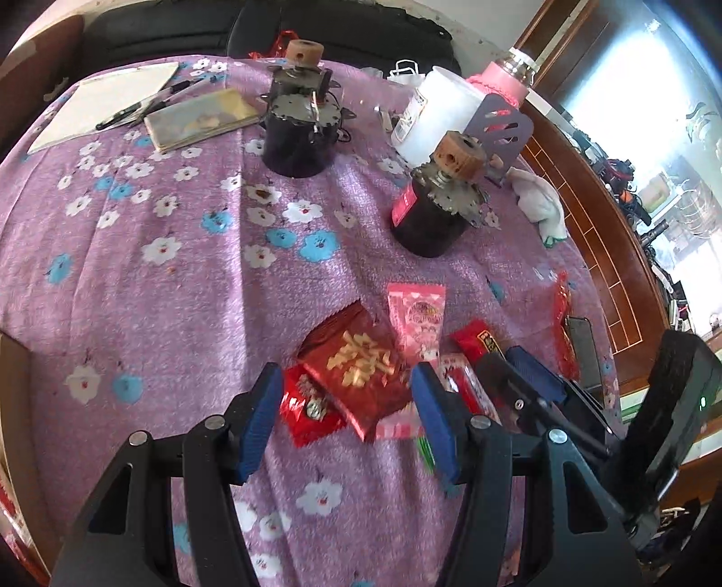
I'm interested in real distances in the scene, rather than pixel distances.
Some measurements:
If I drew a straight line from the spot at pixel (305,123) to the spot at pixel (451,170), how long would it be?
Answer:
0.107 metres
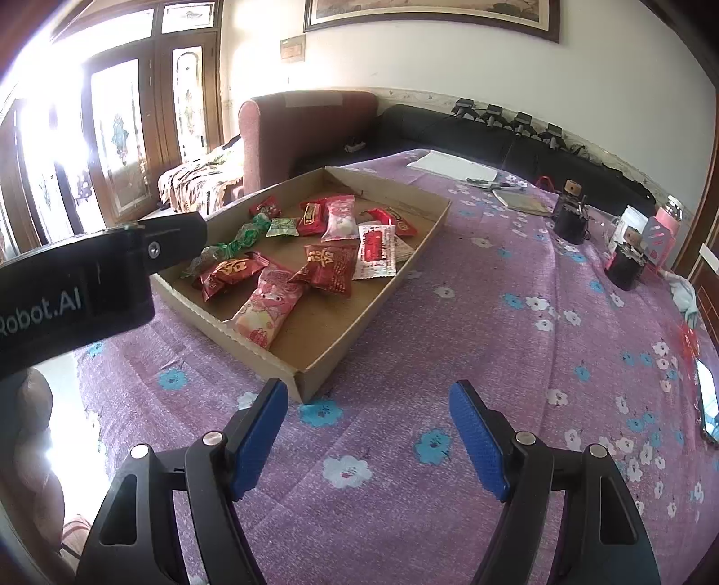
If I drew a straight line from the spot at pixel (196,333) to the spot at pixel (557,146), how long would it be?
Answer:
1.701 metres
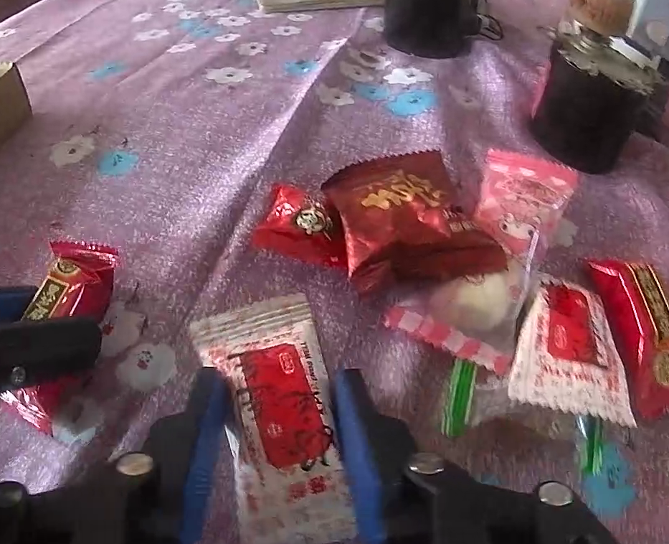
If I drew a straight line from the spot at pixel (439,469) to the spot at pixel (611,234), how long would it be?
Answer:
0.145 metres
